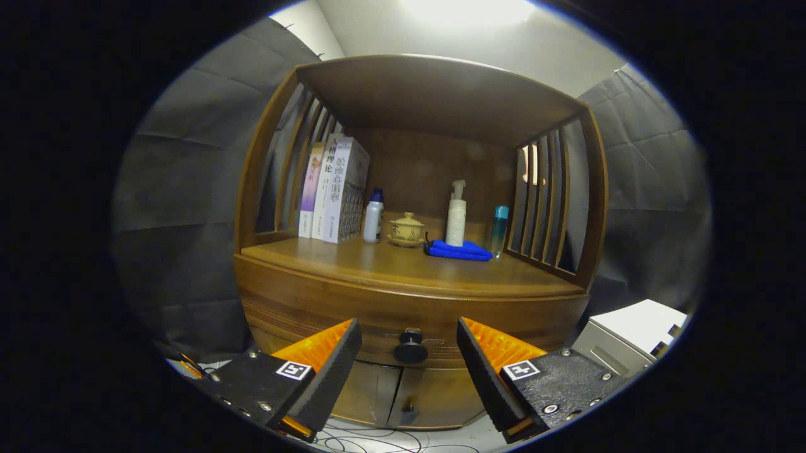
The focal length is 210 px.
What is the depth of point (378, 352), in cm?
22.5
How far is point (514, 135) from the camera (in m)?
0.436
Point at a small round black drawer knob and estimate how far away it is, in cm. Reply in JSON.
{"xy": [410, 353], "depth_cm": 19.6}
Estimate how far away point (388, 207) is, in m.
0.570
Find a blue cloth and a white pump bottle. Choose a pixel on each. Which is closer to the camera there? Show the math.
Blue cloth: pixel (471, 252), depth ≈ 40.7 cm
White pump bottle: pixel (457, 208), depth ≈ 48.4 cm
Compare the depths: 40.7 < 48.4
Closer: blue cloth
